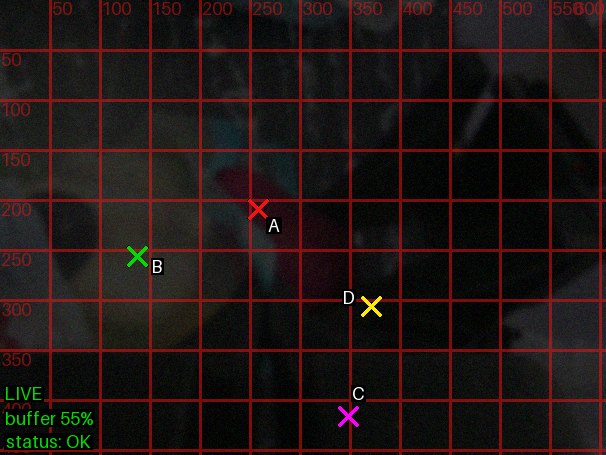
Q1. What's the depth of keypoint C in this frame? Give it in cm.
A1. It's about 3.1 centimetres away.

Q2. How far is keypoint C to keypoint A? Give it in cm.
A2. 14.2 centimetres

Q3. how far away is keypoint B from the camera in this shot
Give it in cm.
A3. Estimated at 15.4 centimetres.

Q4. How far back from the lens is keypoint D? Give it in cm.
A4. Estimated at 17.9 centimetres.

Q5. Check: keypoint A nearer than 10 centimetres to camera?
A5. no

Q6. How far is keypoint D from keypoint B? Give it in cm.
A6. Approximately 9.9 centimetres.

